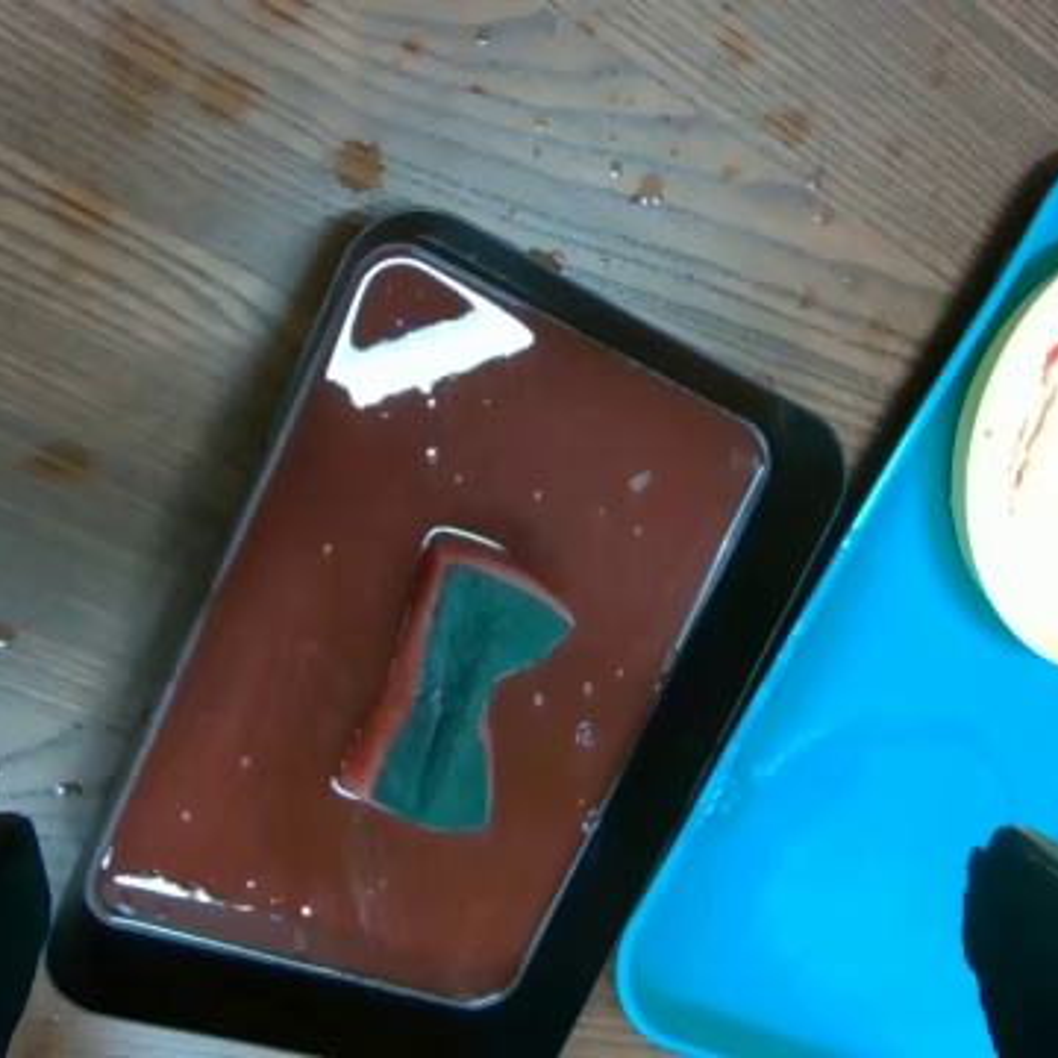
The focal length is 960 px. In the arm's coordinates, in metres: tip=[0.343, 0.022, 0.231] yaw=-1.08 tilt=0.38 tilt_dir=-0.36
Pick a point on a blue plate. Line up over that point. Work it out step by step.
Blue plate: pixel (921, 736)
Where the gripper would land: (303, 490)
Gap right in the picture ≈ 0.259 m
Gap up in the picture ≈ -0.117 m
Picture right, in the arm's axes = (cos(yaw), sin(yaw)) = (cos(-1.08), sin(-1.08)) = (0.471, -0.882)
Picture up, in the arm's axes = (-sin(yaw), cos(yaw)) = (0.882, 0.471)
Move = gap right × picture right + gap up × picture up = 0.259 × (0.471, -0.882) + (-0.117) × (0.882, 0.471) = (0.019, -0.284) m
Target = tip + move = (0.343, 0.022) + (0.019, -0.284) = (0.362, -0.262) m
Length of the move = √(0.019² + (-0.284)²) = 0.285 m
Lined up before moving (within 0.02 m)? 0.285 ≥ 0.02, so no
